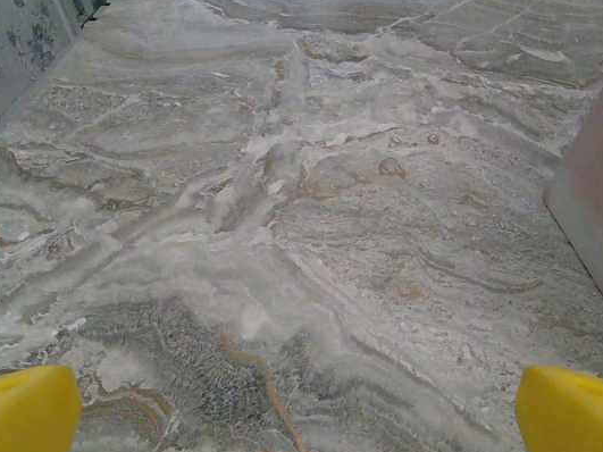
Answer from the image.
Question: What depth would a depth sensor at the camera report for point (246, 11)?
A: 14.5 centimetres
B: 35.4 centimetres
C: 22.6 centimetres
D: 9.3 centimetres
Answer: B

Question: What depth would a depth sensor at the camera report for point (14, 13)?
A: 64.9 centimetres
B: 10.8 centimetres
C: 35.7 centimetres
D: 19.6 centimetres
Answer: C

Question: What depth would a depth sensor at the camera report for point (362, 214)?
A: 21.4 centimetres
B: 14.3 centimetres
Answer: A

